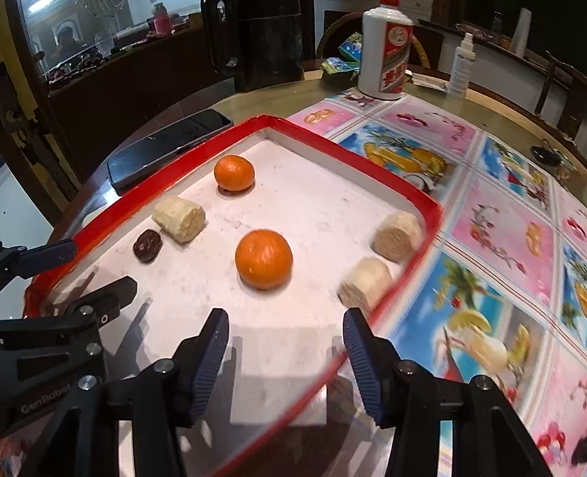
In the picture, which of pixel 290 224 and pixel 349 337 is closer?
pixel 349 337

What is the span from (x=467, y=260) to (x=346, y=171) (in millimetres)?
130

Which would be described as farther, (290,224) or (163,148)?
(163,148)

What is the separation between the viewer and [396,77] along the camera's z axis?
0.341 meters

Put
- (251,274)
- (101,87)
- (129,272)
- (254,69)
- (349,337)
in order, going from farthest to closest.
(101,87) > (254,69) > (129,272) > (251,274) > (349,337)

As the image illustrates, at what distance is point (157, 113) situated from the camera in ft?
3.342

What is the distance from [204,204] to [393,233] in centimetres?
15.4

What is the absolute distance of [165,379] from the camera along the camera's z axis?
0.067 m

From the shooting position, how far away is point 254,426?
12.4cm

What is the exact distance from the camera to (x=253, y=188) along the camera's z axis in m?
0.233

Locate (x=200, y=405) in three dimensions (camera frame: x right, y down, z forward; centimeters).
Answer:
(-2.9, 5.3, 7.0)

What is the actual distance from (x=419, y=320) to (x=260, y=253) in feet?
0.377

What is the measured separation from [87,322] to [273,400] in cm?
10.7

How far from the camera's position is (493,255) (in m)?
0.192

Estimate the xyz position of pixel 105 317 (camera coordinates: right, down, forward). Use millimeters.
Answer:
(-98, 40, 111)

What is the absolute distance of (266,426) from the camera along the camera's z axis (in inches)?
4.89

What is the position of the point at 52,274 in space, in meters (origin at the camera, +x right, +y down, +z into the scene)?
(-0.203, 0.029, 0.159)

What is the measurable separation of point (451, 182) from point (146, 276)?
0.992 feet

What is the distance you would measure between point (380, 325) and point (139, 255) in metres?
0.179

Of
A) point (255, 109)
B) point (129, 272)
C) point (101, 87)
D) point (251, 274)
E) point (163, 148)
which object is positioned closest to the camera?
point (251, 274)

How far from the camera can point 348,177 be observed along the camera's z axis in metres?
0.235

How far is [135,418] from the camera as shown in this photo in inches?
1.94

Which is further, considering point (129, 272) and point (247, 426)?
point (129, 272)
